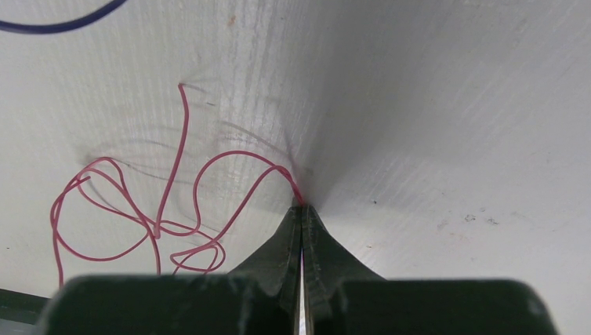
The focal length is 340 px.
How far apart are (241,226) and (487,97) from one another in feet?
0.39

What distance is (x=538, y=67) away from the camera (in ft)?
0.28

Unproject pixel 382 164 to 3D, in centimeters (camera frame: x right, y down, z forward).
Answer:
(3.2, -0.1, 12.1)

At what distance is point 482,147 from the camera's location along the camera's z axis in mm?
109

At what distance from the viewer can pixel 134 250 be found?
0.672ft

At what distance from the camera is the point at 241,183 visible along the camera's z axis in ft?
0.46

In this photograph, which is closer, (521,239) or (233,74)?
(233,74)

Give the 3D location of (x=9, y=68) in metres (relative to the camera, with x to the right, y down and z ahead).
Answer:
(-0.093, -0.032, 0.111)

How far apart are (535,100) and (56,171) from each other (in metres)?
0.19

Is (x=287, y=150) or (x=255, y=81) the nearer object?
(x=255, y=81)

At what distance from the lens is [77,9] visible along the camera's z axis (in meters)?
0.09

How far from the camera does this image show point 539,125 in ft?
0.33

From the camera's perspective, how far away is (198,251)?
194 mm

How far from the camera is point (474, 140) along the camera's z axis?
10.7cm

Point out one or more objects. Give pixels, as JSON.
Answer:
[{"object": "dark blue cable", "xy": [51, 27]}]

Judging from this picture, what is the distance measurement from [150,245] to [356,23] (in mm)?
172

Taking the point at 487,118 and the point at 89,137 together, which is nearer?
the point at 487,118
